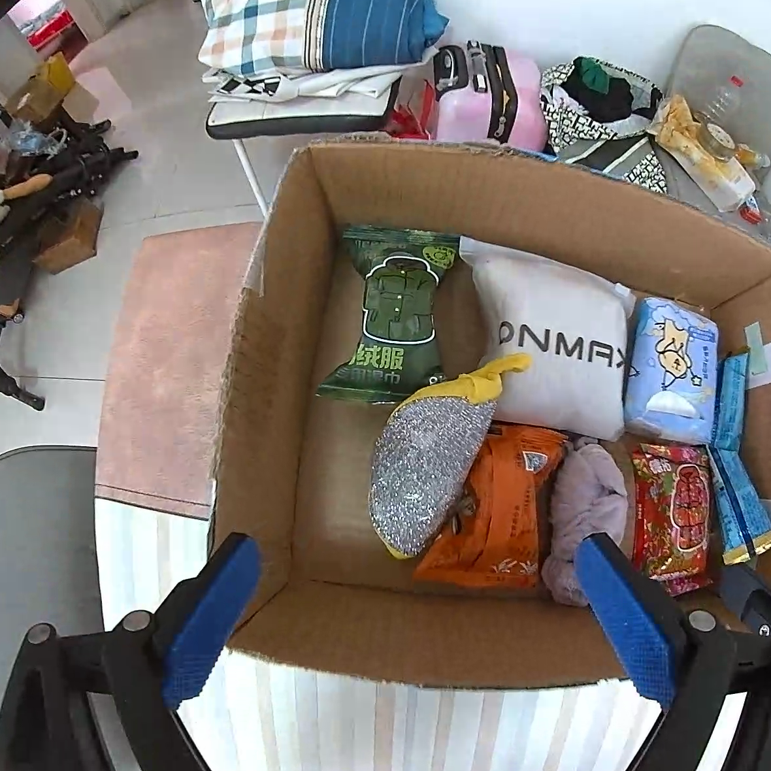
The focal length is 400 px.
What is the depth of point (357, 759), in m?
0.235
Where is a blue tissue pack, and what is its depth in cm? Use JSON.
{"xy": [669, 398], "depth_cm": 22.6}
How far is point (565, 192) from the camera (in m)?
0.191
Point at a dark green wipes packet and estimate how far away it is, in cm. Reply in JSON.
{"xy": [400, 266], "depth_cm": 22.2}
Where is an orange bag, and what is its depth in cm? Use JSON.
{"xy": [491, 543], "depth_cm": 21.3}
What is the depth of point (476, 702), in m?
0.242
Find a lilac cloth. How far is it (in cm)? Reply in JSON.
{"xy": [589, 499], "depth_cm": 21.8}
